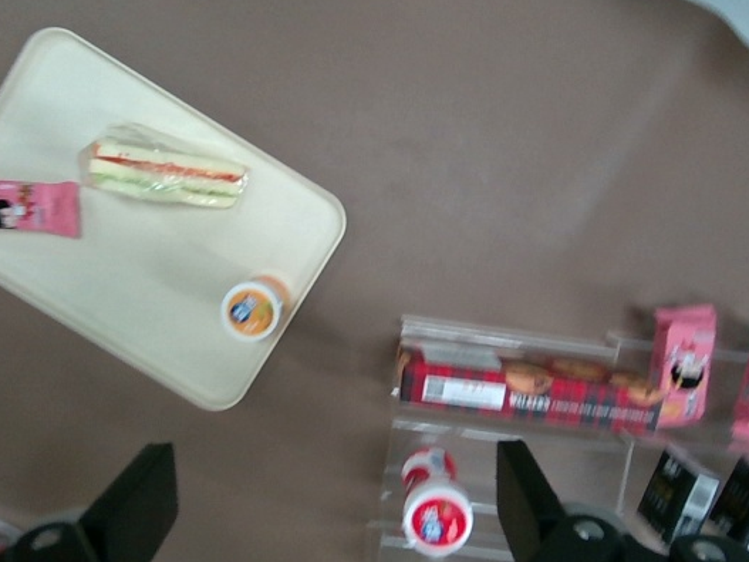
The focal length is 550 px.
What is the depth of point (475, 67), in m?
0.579
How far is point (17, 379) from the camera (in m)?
0.592
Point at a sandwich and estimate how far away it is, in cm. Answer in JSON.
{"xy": [169, 172], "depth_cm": 54.0}
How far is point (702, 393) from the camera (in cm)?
53.7
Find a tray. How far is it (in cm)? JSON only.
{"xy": [101, 286], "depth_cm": 58.6}
